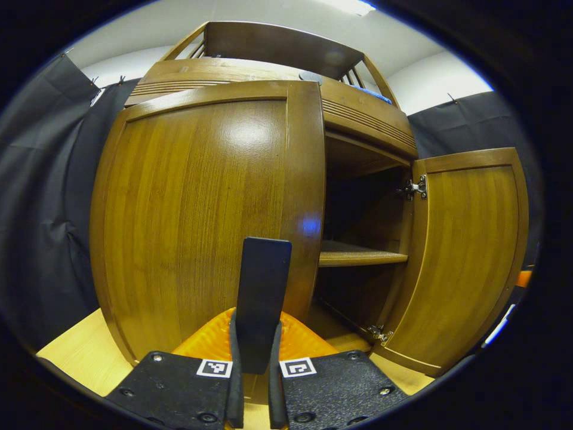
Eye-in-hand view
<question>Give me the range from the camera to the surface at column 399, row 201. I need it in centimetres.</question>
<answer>Looks like 36 cm.</answer>
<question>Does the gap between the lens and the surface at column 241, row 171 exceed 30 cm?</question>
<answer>No</answer>
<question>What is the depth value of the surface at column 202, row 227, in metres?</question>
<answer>Roughly 0.16 m.</answer>
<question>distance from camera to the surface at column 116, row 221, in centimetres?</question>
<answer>The depth is 15 cm.</answer>
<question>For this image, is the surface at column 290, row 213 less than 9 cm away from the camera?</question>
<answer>No</answer>
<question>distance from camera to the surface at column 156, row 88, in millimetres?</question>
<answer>It's about 175 mm away.</answer>
